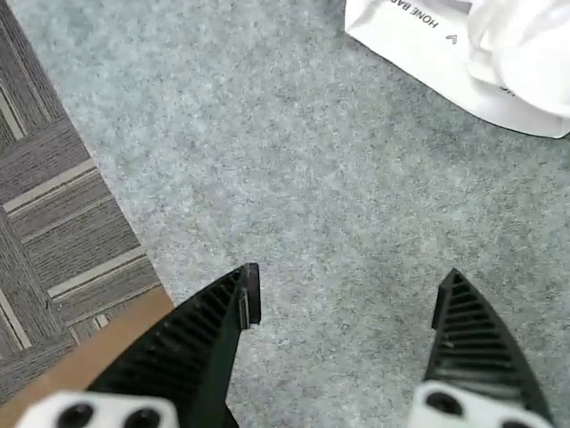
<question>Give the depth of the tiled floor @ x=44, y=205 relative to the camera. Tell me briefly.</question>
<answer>Roughly 110.2 cm.</answer>
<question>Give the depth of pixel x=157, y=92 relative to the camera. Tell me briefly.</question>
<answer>Close to 20.9 cm.</answer>
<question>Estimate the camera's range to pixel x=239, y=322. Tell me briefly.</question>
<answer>About 11.7 cm from the camera.</answer>
